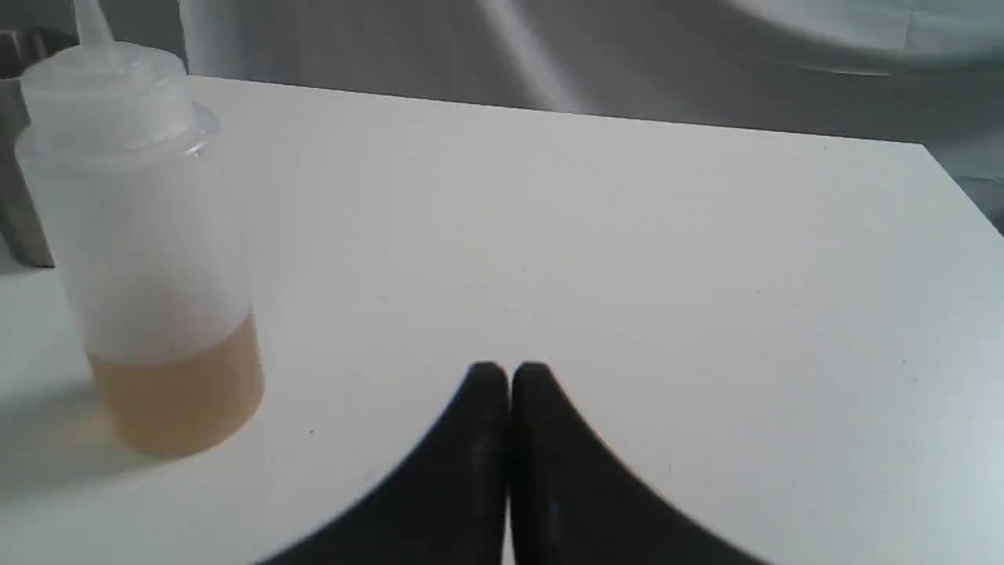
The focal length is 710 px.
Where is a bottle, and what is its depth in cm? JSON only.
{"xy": [150, 259], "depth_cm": 27.2}
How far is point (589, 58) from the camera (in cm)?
128.0
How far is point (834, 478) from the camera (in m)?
0.34
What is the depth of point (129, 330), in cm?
28.5
